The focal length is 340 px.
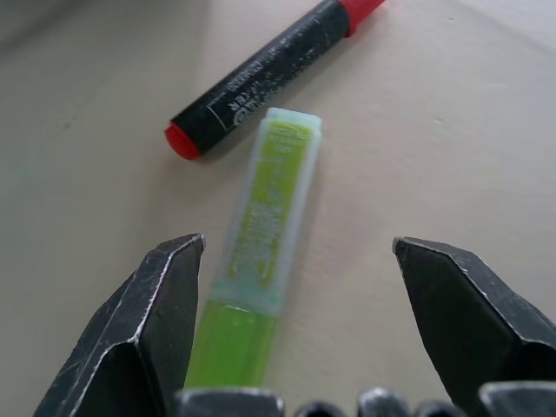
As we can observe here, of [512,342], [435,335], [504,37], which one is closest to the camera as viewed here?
[512,342]

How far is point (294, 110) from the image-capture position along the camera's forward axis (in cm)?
14.6

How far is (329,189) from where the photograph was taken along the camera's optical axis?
135 millimetres

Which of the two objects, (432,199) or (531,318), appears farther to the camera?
(432,199)

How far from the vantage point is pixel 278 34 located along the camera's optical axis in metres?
0.156

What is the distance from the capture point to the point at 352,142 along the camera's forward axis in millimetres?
141

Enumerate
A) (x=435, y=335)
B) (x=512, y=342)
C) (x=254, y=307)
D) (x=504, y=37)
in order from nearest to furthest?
1. (x=512, y=342)
2. (x=435, y=335)
3. (x=254, y=307)
4. (x=504, y=37)

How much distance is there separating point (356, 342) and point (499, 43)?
5.80 inches

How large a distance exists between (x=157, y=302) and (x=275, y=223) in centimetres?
6.5

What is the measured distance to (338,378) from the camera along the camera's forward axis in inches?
4.44

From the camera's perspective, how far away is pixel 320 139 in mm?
136

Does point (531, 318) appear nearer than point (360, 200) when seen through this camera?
Yes

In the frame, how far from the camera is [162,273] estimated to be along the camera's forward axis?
0.071 meters

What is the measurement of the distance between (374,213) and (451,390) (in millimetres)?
70

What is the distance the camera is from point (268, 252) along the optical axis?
0.121 m

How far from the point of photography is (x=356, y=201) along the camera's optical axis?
0.436 ft

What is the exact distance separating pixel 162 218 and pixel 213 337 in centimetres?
4.9

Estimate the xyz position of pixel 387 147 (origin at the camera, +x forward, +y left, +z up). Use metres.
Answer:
(0.139, -0.046, 0.025)

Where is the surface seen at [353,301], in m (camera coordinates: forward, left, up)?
(0.121, -0.028, -0.033)

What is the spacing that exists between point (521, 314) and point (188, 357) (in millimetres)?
66

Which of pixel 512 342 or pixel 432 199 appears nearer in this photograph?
pixel 512 342

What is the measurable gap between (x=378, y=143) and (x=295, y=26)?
62 millimetres

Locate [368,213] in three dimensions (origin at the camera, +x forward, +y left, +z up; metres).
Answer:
(0.131, -0.036, -0.002)
